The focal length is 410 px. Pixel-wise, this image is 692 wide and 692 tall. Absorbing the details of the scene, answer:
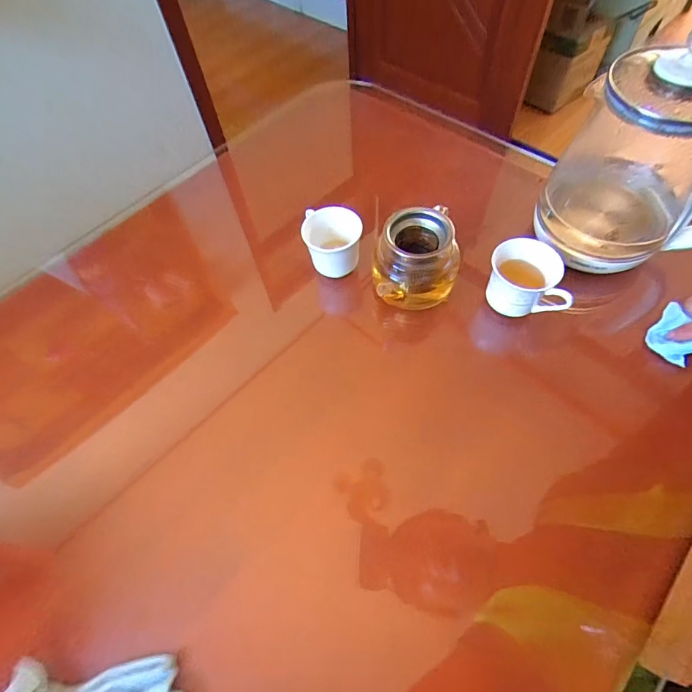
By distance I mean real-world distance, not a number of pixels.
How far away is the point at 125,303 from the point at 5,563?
4.588 feet

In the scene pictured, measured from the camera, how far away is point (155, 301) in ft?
5.89

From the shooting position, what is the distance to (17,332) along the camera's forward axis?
1440mm

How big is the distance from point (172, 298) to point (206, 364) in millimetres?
562

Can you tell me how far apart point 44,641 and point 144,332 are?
5.023ft

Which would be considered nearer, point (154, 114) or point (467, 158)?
point (467, 158)

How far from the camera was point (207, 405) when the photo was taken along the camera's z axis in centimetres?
246.2

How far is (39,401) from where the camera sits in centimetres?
166.5

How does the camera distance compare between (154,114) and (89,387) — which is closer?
(154,114)

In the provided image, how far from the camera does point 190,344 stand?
2.14m

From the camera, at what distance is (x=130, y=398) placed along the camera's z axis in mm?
2029

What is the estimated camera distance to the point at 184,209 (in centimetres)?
159.7

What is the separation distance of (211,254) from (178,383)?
807 millimetres

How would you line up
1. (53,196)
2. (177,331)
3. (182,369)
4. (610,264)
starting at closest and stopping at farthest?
(610,264) < (53,196) < (177,331) < (182,369)

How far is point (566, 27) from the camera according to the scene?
168.4 centimetres

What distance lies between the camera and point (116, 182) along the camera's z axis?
1633mm

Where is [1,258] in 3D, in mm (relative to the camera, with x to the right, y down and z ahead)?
(-1395, -356, 1655)

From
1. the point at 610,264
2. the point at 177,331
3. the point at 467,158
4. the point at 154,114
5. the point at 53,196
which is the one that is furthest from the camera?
the point at 177,331

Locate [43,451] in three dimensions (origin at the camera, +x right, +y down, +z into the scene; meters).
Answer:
(-1.305, 0.455, 1.763)

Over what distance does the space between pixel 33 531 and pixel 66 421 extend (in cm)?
85.5

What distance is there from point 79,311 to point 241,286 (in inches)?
31.25

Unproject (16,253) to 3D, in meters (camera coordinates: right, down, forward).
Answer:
(-1.346, -0.377, 1.670)

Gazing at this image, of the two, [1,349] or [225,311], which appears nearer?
[1,349]
